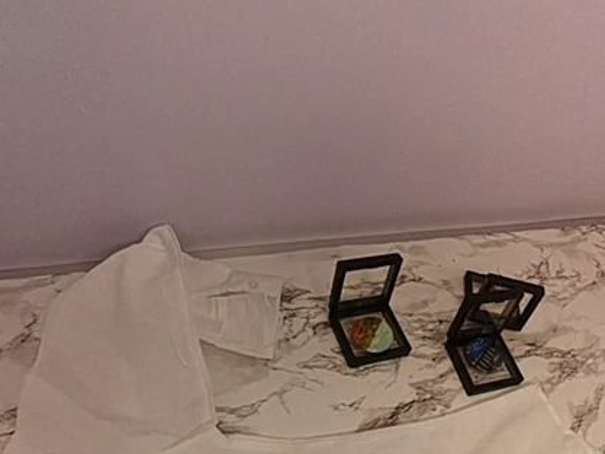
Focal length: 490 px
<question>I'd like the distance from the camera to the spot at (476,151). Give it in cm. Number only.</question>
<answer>59.7</answer>
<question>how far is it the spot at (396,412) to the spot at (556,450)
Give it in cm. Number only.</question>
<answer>17.2</answer>
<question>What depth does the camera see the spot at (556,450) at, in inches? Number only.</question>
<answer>16.1</answer>
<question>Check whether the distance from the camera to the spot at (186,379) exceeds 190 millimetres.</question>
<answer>yep</answer>
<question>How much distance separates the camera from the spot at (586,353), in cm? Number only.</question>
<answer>51.6</answer>
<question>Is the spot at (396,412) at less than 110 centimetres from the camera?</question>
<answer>yep</answer>
